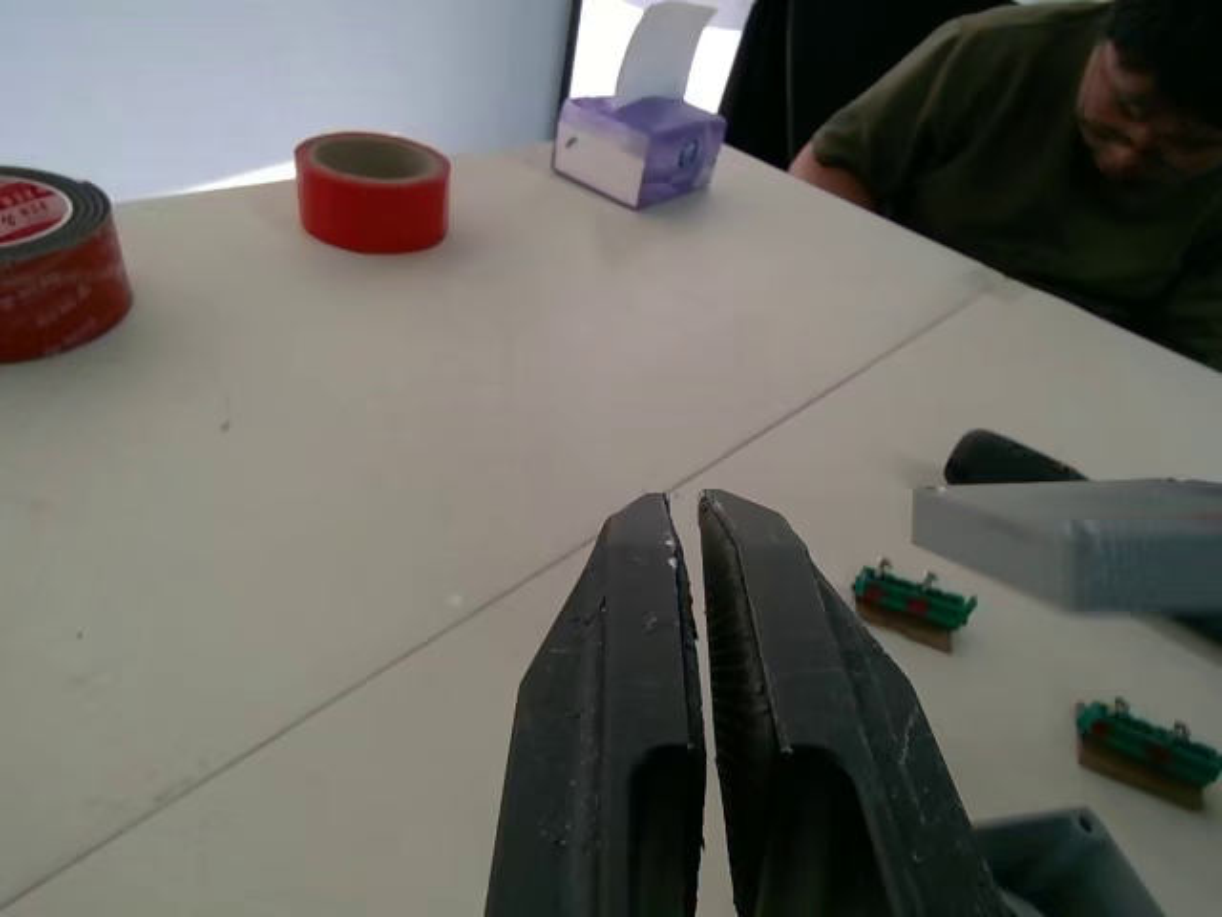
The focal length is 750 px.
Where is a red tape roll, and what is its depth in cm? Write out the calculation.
Position in the image: (371, 188)
Opposite edges: (296, 192), (449, 192)
Apparent size = 449 - 296 = 153 px
Actual size: about 9.3 cm
Depth = focal length * actual size / apparent size = 750 * 9.3 / 153 = 45.6 cm
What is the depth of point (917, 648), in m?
0.30
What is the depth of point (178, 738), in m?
0.22
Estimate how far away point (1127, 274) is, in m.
0.84
